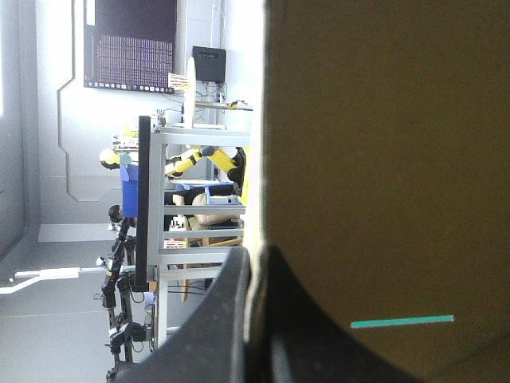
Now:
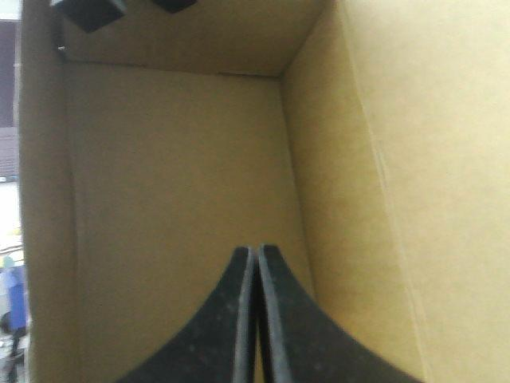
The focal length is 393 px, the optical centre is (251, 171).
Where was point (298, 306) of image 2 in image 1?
on the gripper
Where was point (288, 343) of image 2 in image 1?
on the gripper
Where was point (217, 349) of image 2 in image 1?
on the gripper
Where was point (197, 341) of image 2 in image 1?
on the gripper
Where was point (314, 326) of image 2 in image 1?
on the gripper
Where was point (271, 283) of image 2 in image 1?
on the gripper
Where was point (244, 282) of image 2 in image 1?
on the gripper
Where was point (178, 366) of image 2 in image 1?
on the gripper
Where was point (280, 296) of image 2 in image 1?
on the gripper
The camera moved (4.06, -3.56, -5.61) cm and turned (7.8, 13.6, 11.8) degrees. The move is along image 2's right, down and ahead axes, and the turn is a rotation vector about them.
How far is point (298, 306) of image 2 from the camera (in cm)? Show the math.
Same point in image 1: it moves with the camera, so can't triangulate
Depth by eye ~ 8.2 cm
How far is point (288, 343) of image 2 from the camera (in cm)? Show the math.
Same point in image 1: it moves with the camera, so can't triangulate
Depth by eye ~ 6.9 cm
